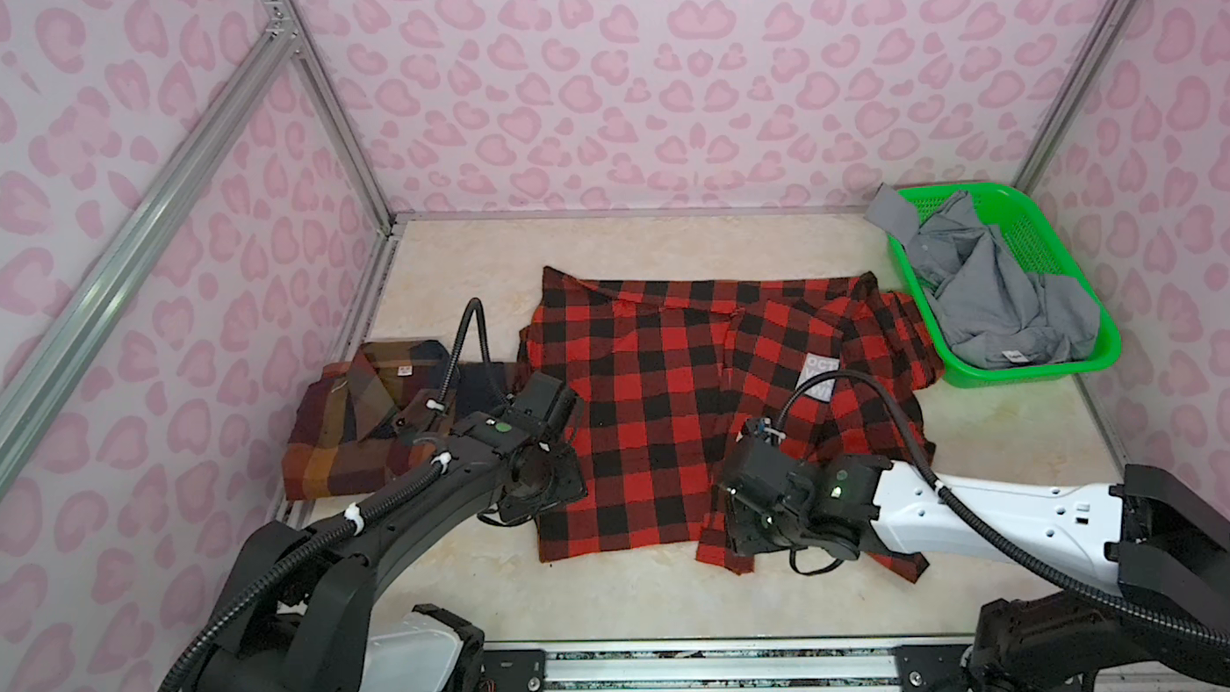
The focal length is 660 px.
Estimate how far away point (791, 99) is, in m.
1.083
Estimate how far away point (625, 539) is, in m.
0.857
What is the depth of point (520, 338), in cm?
104.0
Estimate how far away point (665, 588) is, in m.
0.821
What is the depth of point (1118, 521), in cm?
45.0
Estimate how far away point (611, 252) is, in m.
1.181
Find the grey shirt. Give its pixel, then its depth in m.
(999, 312), 1.040 m
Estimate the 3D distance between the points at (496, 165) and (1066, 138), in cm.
97.8
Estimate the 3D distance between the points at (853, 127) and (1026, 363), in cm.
46.4
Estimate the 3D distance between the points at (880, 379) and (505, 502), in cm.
56.2
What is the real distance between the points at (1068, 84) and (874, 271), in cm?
42.0
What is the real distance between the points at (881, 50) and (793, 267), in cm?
37.8
